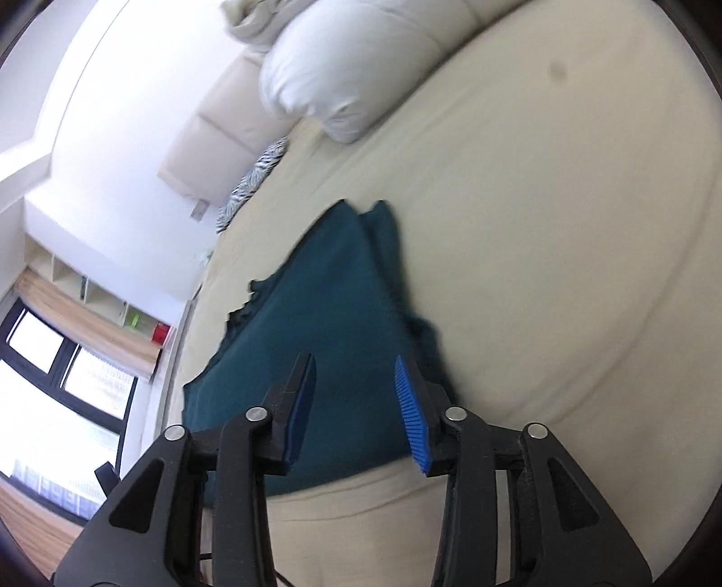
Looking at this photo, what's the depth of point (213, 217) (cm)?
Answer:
183.4cm or so.
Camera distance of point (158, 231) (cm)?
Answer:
The camera is 179.2cm from point (158, 231).
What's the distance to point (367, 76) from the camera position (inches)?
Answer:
12.5in or so.
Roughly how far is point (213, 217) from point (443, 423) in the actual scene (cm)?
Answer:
Straight line: 213.4cm.
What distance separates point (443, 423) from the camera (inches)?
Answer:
Estimated at 2.9in.
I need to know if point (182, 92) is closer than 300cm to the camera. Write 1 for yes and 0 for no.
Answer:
1
